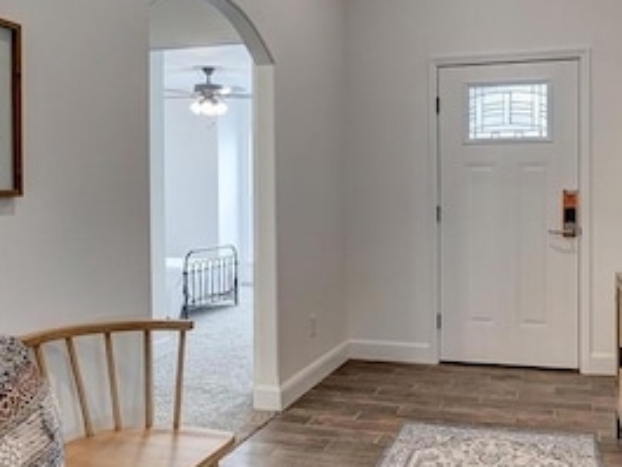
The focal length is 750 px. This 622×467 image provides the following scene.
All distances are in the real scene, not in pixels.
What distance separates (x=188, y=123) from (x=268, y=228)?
6.54 metres

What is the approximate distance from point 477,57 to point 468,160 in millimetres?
689

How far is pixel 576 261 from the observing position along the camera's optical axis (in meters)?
4.80

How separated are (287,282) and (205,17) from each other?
7.57 ft

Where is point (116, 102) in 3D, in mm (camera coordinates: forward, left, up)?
(2636, 689, 470)

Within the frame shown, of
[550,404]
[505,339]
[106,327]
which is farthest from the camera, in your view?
[505,339]

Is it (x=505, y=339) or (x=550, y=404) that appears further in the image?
(x=505, y=339)

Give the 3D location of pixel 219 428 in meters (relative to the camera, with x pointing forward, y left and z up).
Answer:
(3.76, 0.45, -0.95)

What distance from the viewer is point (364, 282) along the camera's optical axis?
5.25 meters

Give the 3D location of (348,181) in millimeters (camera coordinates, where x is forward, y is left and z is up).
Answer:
(5218, -265, 371)

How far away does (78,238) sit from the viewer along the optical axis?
248 cm

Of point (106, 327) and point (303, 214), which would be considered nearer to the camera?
point (106, 327)

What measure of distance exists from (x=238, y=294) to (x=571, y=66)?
5148 millimetres

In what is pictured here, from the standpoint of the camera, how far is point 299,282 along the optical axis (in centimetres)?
435

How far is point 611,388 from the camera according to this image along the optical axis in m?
4.50

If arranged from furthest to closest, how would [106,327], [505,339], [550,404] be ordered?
1. [505,339]
2. [550,404]
3. [106,327]

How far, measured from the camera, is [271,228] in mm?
4020

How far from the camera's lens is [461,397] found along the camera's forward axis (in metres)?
4.31

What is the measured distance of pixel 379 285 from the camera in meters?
5.22

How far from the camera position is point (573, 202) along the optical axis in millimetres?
4769

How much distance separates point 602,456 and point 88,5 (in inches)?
111

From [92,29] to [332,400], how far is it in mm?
2562
